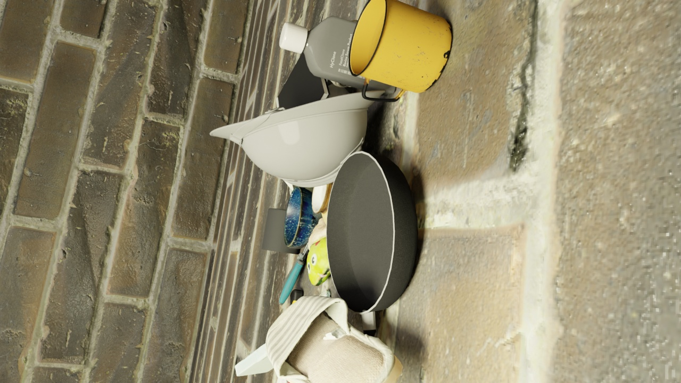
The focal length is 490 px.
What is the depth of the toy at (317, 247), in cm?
83.0
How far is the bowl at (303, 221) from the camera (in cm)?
91.7
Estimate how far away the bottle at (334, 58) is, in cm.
69.8
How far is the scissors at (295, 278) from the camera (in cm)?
97.3
